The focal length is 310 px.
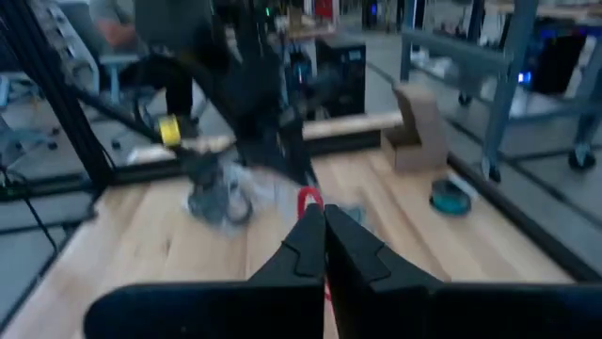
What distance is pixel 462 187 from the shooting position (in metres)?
0.501

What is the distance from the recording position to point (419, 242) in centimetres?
45.6

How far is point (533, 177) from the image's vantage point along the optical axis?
1.708 meters

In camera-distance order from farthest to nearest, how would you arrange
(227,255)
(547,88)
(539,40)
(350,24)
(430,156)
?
(350,24) > (547,88) > (539,40) > (430,156) > (227,255)

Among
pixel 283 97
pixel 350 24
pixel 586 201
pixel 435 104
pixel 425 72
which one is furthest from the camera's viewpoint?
pixel 350 24

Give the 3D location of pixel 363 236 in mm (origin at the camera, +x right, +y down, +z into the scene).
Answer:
(16, 18, 78)

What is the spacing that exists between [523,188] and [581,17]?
1.687m

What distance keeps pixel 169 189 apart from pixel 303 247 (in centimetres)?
62.8

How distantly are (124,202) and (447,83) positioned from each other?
2021mm

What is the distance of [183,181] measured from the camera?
2.168 ft

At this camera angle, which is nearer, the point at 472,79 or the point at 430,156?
the point at 430,156

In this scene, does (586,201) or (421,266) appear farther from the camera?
(586,201)

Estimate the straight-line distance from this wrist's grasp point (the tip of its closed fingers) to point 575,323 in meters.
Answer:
0.076

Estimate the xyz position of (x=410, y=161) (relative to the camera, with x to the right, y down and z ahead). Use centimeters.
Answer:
(21.7, -1.3, 59.9)

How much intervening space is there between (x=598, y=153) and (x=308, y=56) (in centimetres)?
197.4

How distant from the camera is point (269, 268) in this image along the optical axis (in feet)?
0.206

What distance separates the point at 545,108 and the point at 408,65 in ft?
3.666

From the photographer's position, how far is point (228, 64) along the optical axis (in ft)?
0.937

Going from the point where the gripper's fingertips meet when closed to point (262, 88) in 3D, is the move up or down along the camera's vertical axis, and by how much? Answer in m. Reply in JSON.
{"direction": "up", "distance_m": 0.094}

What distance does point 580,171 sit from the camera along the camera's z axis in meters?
1.711

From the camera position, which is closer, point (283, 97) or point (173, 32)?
point (173, 32)

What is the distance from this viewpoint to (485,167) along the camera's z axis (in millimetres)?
1682

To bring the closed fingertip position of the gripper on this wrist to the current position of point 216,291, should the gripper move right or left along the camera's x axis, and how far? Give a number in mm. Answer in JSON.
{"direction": "left", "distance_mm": 20}

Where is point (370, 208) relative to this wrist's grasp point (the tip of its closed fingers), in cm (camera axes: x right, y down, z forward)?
(11.1, 5.2, 42.2)

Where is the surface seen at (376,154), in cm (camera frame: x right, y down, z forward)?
(17.2, -2.9, 68.5)

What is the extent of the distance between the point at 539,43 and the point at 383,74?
56.99 inches

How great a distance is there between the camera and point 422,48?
226.8 cm
